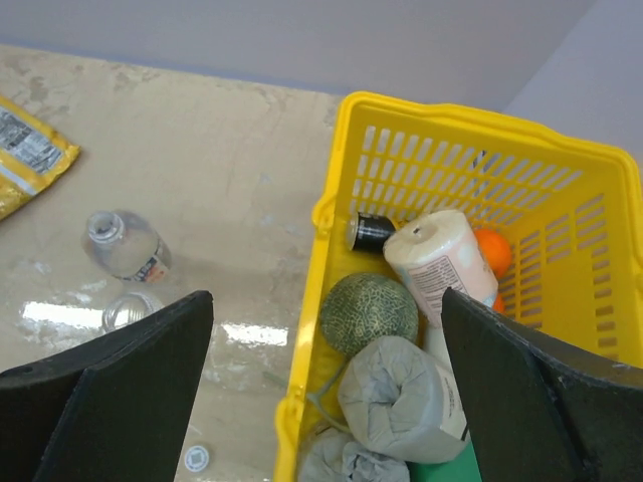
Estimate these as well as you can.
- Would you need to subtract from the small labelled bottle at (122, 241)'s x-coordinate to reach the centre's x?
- No
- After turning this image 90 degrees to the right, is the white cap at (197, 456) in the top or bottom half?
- Top
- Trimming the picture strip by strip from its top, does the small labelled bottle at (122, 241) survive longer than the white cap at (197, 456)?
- No
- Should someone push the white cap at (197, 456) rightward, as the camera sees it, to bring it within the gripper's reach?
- Yes
